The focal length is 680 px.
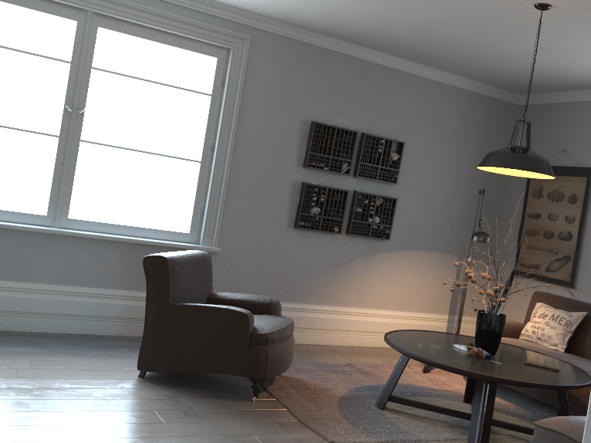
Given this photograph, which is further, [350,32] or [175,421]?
[350,32]

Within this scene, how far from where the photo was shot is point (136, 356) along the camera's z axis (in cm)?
490

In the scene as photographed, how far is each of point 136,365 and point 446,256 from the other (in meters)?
3.52

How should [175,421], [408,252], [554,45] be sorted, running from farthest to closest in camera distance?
1. [408,252]
2. [554,45]
3. [175,421]

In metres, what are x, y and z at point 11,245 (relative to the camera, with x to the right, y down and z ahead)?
(-2.07, 0.18, 5.03)

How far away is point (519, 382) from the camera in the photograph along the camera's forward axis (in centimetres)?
371

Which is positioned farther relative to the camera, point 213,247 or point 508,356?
point 213,247

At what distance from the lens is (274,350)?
14.1 ft

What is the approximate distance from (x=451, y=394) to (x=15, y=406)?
3.07 metres

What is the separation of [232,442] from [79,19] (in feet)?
11.0

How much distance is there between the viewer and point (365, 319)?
651 centimetres

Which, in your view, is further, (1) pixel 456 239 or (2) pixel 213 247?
(1) pixel 456 239

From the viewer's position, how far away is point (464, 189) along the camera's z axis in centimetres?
696

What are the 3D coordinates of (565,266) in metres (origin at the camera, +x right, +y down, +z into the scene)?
(2.54, 0.42, 6.39)

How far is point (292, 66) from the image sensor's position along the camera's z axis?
5923 mm

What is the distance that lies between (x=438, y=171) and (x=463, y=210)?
0.52 m

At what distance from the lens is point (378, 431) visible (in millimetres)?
4019

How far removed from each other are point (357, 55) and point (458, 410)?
330cm

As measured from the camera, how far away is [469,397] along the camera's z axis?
4.96 meters

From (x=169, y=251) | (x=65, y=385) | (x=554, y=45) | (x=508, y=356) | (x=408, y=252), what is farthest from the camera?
(x=408, y=252)

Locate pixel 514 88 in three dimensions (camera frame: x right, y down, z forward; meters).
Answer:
(2.21, -1.34, 6.83)

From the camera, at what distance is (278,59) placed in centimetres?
586

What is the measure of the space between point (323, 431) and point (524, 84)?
4246 mm
